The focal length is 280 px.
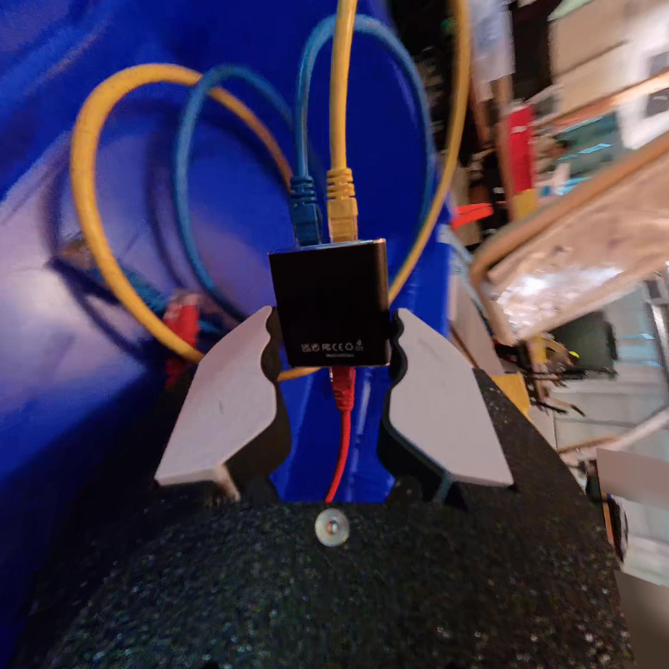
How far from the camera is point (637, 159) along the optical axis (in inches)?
10.08

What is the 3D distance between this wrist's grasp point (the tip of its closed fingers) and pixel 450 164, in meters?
0.11

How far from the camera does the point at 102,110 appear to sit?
0.329ft

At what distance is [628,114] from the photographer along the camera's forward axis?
4.92 meters

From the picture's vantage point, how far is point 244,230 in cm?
18.9

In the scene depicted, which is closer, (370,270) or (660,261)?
(370,270)

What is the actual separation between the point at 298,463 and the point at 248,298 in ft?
0.40

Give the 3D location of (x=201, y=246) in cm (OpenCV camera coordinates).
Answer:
(-7.8, -5.2, 16.4)

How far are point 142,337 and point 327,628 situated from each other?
0.14 meters

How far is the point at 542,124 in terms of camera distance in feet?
15.71

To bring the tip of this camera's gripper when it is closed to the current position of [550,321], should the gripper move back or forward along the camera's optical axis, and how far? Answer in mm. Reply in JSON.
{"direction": "forward", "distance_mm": 358}

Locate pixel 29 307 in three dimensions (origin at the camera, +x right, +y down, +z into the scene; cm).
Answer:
(-11.7, -1.0, 10.8)

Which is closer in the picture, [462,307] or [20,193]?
[20,193]

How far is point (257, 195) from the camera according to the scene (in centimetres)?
19.9

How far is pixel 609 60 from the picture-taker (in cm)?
486.5

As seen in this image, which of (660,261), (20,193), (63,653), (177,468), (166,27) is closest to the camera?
(63,653)

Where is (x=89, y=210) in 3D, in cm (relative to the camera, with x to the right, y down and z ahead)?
(-7.9, -4.0, 9.1)

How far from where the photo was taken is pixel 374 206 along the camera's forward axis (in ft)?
0.75

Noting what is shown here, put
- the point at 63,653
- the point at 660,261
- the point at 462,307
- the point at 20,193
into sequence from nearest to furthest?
the point at 63,653 < the point at 20,193 < the point at 660,261 < the point at 462,307

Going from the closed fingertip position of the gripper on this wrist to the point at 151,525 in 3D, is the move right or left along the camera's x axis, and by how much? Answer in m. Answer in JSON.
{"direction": "left", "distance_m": 0.034}

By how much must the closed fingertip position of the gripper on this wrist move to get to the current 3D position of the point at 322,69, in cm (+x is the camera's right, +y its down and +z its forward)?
(-0.7, -14.1, 1.7)

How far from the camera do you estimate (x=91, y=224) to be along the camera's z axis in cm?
9.1

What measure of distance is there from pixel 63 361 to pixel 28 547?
68 mm

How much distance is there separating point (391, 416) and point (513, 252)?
1.073 ft

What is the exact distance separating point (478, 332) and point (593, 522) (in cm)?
80.9

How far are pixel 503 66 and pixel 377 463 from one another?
1854 mm

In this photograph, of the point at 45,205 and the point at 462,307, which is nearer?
the point at 45,205
